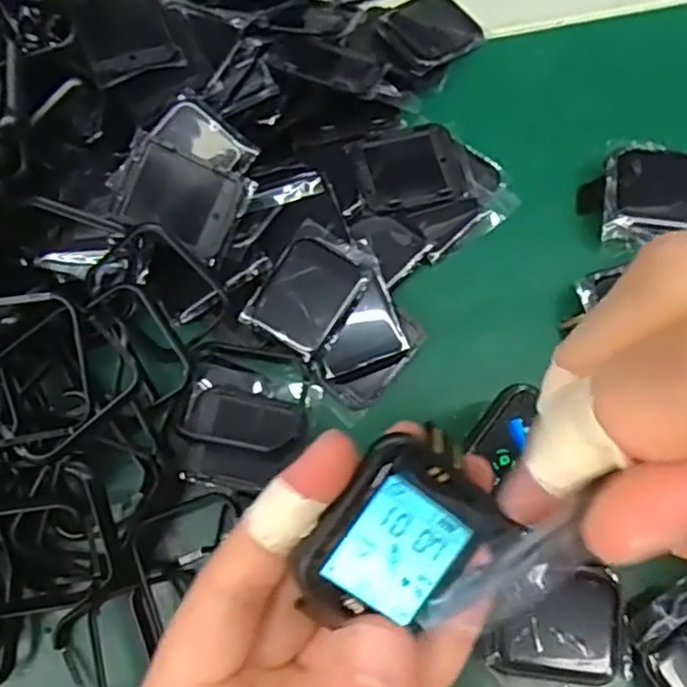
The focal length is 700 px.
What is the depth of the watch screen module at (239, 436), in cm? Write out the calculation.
Edges: (173, 412), (305, 445)
Actual size ≈ 4.7 cm
Size in pixels = sqrt((305 - 173)^2 + (445 - 412)^2) = 136 px
Depth = focal length * actual size / size in pixels = 700 * 4.7 / 136 = 24.2 cm
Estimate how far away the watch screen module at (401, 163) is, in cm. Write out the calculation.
Edges: (358, 185), (463, 154)
Actual size ≈ 4.2 cm
Size in pixels = sqrt((463 - 358)^2 + (185 - 154)^2) = 109 px
Depth = focal length * actual size / size in pixels = 700 * 4.2 / 109 = 27.0 cm
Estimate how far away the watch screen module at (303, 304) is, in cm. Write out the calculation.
Edges: (339, 250), (275, 338)
Actual size ≈ 3.9 cm
Size in pixels = sqrt((339 - 275)^2 + (338 - 250)^2) = 109 px
Depth = focal length * actual size / size in pixels = 700 * 3.9 / 109 = 25.0 cm
